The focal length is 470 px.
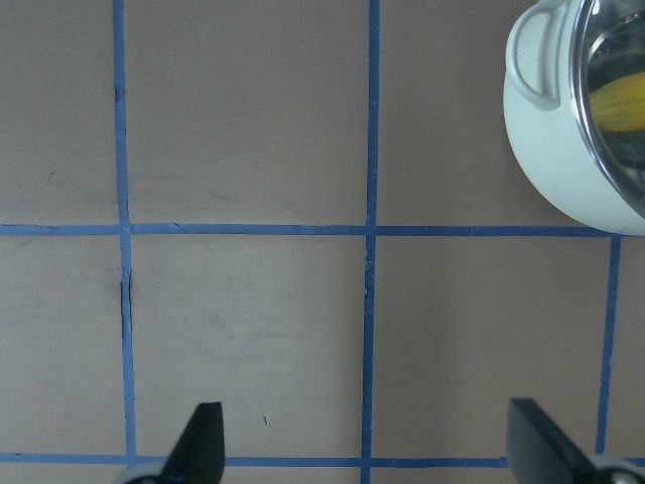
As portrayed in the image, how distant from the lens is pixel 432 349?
46.5cm

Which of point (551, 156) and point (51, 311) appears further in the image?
point (51, 311)

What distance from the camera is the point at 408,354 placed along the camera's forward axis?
46.6 cm

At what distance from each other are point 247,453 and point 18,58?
0.45m

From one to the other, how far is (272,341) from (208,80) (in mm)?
260

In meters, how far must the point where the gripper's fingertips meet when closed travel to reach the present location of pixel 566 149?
0.27

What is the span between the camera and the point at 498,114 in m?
0.44

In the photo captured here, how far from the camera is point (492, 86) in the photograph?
0.44 metres

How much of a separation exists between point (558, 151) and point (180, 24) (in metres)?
0.35

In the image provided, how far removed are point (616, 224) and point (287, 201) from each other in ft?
0.93

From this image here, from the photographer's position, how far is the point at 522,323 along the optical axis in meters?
0.46

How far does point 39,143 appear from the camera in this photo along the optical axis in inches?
17.62

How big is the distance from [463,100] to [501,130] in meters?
0.05

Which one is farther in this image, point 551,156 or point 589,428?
point 589,428

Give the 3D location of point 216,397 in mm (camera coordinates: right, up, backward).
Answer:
(-112, -158, -471)

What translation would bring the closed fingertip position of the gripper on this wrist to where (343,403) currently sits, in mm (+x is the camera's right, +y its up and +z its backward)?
(5, -106, -311)

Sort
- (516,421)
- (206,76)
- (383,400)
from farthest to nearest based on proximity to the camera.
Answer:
(383,400) → (206,76) → (516,421)

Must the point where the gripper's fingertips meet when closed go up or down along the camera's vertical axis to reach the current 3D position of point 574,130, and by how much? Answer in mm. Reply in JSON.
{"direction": "up", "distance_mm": 134}

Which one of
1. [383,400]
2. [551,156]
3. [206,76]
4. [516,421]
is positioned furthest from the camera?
[383,400]

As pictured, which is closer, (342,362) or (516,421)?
(516,421)

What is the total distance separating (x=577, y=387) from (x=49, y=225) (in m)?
0.55

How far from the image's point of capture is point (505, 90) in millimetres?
407

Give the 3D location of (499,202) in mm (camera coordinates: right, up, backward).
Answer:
(167, 38, -451)

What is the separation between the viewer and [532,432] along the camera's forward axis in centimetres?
12.7

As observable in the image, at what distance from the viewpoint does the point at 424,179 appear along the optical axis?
44.9cm

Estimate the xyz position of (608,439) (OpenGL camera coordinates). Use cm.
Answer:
(28.7, -20.2, -47.3)

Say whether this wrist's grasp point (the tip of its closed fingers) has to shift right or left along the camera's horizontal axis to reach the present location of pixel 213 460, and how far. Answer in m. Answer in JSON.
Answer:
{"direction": "left", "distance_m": 0.044}
